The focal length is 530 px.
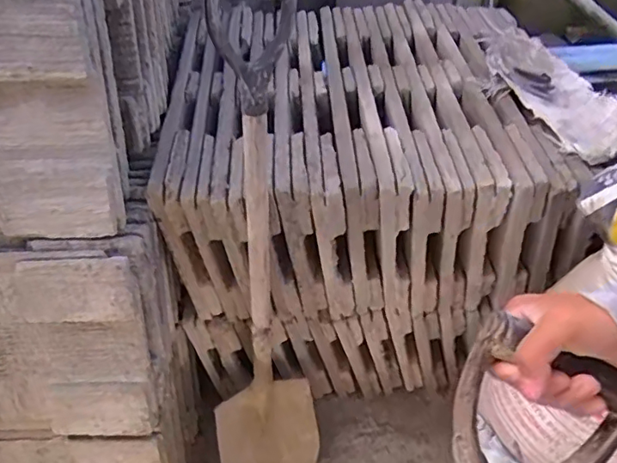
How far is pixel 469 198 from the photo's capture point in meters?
0.904

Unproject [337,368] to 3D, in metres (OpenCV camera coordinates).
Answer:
(0.066, 0.325, 1.257)

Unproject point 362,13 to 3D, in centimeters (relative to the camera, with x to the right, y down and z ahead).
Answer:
(13.3, -55.1, 135.3)

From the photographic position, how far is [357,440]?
4.183 feet

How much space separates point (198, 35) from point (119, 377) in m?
0.838

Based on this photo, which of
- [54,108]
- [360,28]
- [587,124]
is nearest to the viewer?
[54,108]

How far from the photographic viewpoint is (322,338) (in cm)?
115.7

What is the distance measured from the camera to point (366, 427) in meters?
1.292

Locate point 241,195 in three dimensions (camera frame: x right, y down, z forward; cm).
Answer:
(-10.7, -5.8, 83.5)

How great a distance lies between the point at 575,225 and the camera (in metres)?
0.948

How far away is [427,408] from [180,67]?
1001mm

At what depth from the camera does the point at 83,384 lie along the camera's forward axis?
0.862 m

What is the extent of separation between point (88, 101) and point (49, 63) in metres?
0.068

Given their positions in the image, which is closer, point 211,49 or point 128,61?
point 128,61

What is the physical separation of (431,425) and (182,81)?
3.237 ft

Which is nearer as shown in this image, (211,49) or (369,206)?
(369,206)

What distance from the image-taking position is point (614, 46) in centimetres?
211.7

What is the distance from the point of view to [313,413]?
45.30 inches

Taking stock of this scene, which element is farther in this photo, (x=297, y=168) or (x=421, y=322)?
(x=421, y=322)

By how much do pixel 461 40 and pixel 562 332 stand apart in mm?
1034

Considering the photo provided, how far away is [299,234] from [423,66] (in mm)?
507

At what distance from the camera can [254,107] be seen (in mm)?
738

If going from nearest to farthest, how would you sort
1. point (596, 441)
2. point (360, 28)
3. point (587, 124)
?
point (596, 441)
point (587, 124)
point (360, 28)
